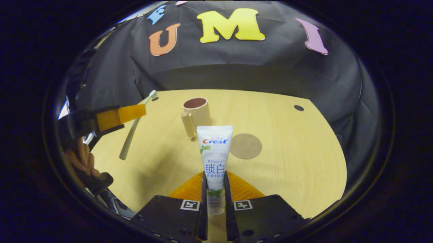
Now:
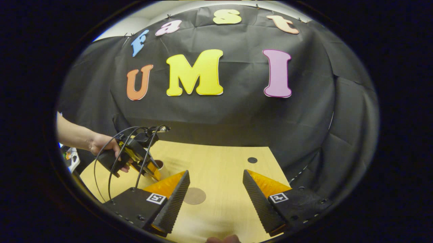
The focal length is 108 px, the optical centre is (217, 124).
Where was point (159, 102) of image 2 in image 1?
[192, 50]
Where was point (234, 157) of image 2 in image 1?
[280, 103]
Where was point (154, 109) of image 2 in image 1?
[186, 57]
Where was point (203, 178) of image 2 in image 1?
[254, 120]
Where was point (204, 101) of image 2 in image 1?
[245, 45]
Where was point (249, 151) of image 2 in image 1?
[293, 99]
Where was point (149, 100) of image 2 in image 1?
[179, 50]
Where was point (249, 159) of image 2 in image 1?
[295, 106]
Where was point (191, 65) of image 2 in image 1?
[227, 18]
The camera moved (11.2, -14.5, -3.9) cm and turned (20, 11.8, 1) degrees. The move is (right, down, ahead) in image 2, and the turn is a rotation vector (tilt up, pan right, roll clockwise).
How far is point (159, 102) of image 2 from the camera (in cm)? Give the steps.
In image 1: (192, 50)
Lens distortion: too large to triangulate
Depth ≈ 62.2 cm
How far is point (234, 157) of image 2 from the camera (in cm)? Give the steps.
In image 1: (280, 103)
Lens distortion: too large to triangulate
Depth ≈ 54.5 cm
